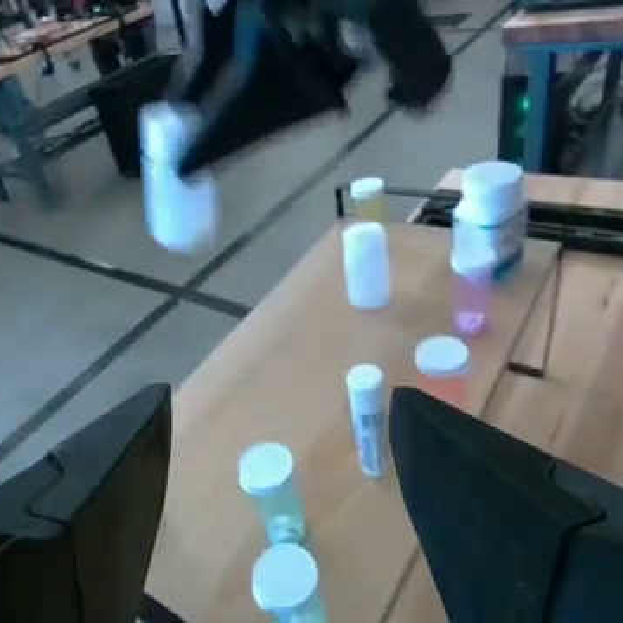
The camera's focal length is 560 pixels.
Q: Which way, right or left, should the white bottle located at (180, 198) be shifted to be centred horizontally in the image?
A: Right.
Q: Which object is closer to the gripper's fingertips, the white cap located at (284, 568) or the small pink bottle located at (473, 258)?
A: The white cap.
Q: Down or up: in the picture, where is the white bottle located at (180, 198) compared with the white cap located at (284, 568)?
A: Up.
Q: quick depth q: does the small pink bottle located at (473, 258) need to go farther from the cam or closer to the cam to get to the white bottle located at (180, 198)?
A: Closer.
